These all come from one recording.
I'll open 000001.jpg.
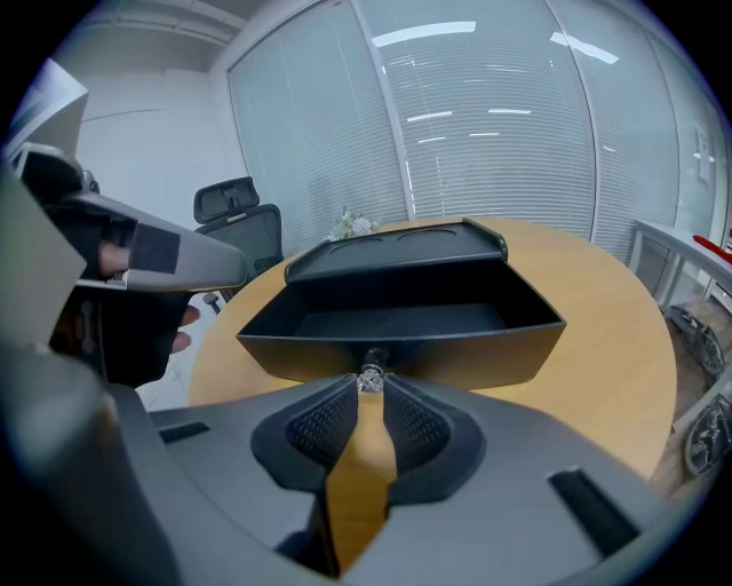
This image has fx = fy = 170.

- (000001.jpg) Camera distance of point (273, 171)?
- 89.8 cm.
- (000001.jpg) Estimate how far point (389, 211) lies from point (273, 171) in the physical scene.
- 80.3 cm.
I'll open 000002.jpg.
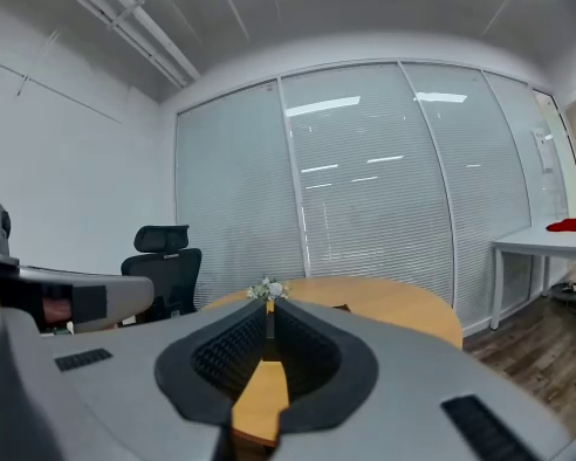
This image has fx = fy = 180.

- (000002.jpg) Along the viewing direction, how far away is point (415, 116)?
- 103.2 cm.
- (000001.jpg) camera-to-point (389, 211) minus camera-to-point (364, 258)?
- 67.6 cm.
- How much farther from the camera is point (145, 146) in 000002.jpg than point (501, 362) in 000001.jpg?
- 109.5 cm.
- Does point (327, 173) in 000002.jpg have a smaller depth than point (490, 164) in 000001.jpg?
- No.
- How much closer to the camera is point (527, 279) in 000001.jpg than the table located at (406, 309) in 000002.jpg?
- 34.1 cm.
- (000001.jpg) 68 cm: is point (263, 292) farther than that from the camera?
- No.
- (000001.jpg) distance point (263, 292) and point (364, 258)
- 30.0 cm.
